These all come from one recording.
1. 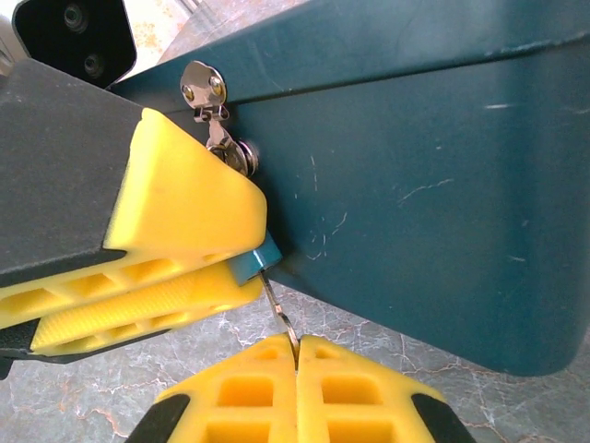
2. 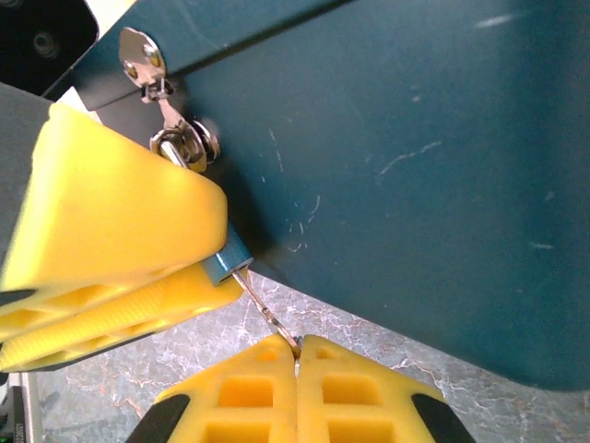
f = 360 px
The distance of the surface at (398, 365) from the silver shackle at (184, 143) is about 4.6 in.
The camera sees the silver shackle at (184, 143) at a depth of 3.3 in.
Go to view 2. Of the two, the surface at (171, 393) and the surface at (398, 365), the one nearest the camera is the surface at (171, 393).
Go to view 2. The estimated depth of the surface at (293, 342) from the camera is 3.4 in.
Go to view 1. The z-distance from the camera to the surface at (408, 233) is 2.8 in.
